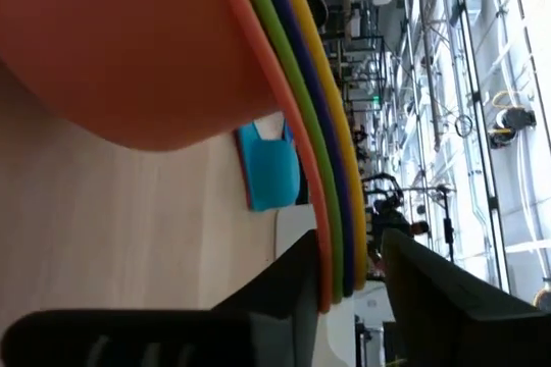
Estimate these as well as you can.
1. which way to nudge the arm for the orange cup at (141, 66), left or right
left
2. Looking at the wrist camera feed, what's the up/down separation between the orange cup at (141, 66) and the gripper's pointing line?
up: 2.2 inches
